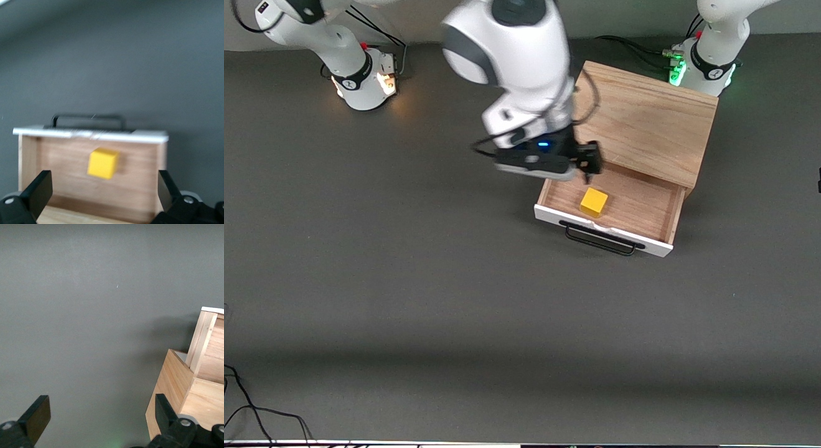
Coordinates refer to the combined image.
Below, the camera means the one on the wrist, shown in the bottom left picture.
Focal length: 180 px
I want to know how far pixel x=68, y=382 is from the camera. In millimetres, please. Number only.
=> 627
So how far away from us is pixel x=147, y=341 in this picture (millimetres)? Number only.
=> 577
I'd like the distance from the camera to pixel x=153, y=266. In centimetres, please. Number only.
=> 51.9
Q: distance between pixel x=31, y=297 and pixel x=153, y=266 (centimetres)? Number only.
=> 37.8
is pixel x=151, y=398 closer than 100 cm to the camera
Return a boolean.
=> true
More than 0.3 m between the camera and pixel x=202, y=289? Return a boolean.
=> true
